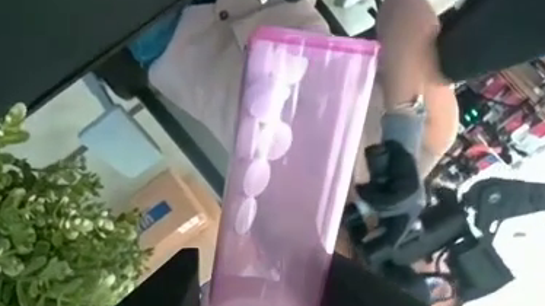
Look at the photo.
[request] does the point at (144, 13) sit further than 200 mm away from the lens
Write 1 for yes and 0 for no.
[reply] 1
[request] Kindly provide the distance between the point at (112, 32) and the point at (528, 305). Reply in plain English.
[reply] It comes to 2626 mm.
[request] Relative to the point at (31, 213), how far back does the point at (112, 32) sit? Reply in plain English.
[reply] The gap is 152 mm.
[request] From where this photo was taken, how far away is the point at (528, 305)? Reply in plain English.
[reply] I'd say 2417 mm.
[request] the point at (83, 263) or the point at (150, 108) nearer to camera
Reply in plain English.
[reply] Closer: the point at (83, 263)
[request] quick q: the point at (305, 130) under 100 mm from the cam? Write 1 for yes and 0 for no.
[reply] 1
